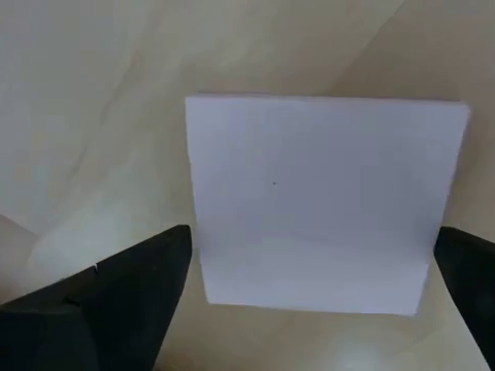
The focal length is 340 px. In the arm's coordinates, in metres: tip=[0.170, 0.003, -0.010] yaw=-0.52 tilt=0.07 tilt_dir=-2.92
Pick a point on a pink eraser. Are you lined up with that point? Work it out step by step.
Pink eraser: pixel (320, 201)
Spot straight below the gripper: (312, 247)
Error right in the picture ≈ 0.001 m
Error up in the picture ≈ 0.018 m
Picture right, in the arm's axes = (cos(yaw), sin(yaw)) = (cos(-0.52), sin(-0.52)) = (0.868, -0.497)
Picture up, in the arm's axes = (-sin(yaw), cos(yaw)) = (0.497, 0.868)
Move = error right × picture right + error up × picture up = 0.001 × (0.868, -0.497) + 0.018 × (0.497, 0.868) = (0.010, 0.015) m
Goal = tip + move = (0.170, 0.003) + (0.010, 0.015) = (0.180, 0.018) m
Length of the move = √(0.010² + 0.015²) = 0.018 m
Lined up (within 0.02 m)? 0.018 < 0.02, so yes
